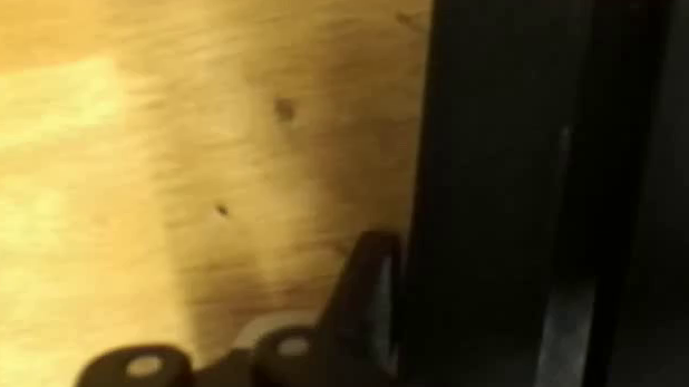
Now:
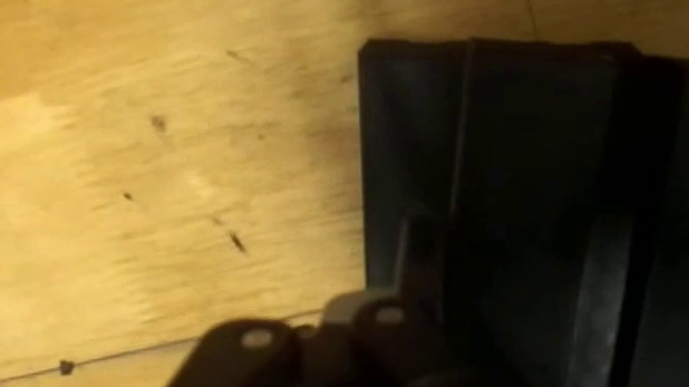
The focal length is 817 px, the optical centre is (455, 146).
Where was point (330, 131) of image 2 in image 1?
hidden
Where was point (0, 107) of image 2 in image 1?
[55, 72]
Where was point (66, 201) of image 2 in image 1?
[131, 213]
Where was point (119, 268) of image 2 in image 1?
[194, 311]
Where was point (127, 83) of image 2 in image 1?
[248, 49]
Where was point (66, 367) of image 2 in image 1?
out of view
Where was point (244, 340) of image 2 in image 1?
on the gripper
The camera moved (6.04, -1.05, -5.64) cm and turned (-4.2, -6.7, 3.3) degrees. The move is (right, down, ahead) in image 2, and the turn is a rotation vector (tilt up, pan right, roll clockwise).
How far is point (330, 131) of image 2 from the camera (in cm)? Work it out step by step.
Same point in image 1: hidden, so can't triangulate
Estimated depth ≈ 20.5 cm
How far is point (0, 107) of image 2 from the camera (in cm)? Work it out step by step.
Same point in image 1: (55, 72)
Lens distortion: small
With the camera's turn undone = (55, 72) rotated by (4.2, 6.7, -3.3) degrees = (160, 36)
Parallax in x = 160 - 0 = 160 px
Pixels from centre = 160 - 455 = -295 px
Depth = (focal length · move right - pixels from centre · move ahead) / parallax = (817 · 6.04 - (-295) · (-5.64)) / 160 = (4934.68 - 1663.8) / 160 = 3270.88 / 160 = 20.4 cm
